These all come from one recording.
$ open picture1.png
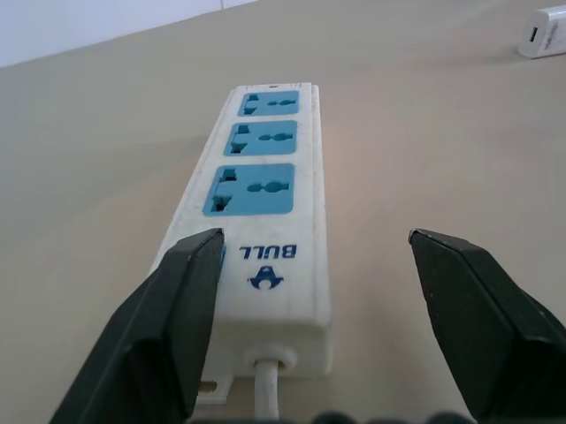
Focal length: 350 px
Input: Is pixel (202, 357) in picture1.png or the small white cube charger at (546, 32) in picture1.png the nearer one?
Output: pixel (202, 357) in picture1.png
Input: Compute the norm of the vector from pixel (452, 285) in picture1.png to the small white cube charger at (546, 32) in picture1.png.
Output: 29.8 cm
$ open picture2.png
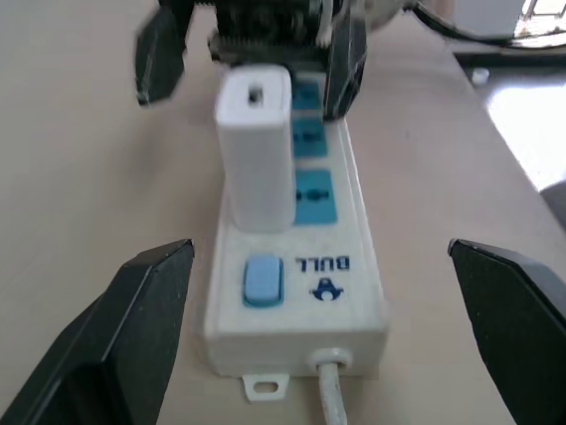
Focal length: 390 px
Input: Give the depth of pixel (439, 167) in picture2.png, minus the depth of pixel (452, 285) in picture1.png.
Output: 13.8 cm
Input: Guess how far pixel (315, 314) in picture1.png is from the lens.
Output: 8.6 cm
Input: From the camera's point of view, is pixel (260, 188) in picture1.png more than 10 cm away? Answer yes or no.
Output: yes
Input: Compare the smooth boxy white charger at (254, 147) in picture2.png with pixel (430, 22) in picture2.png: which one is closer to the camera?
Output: the smooth boxy white charger at (254, 147) in picture2.png
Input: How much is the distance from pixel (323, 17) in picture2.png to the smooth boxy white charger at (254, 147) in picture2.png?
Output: 10.3 cm
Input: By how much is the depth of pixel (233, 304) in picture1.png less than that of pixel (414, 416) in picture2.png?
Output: 4.2 cm
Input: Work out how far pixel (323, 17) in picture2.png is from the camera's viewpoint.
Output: 18.8 cm
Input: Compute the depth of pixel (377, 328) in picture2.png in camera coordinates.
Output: 11.7 cm
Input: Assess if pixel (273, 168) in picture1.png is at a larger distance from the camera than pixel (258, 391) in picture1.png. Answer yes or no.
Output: yes
